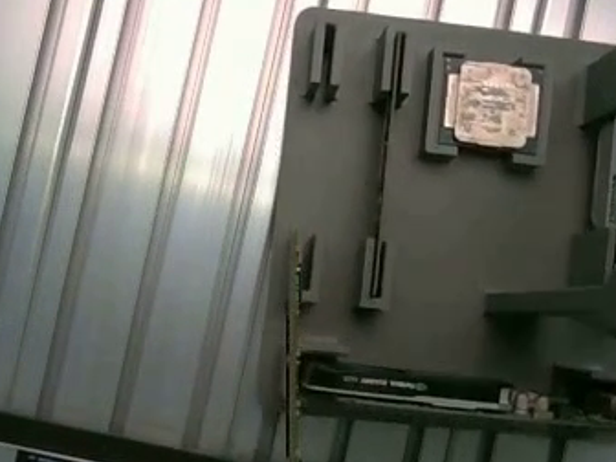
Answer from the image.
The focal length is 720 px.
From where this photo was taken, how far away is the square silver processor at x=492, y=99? It's 14.8in away.
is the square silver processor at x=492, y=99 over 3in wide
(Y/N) N
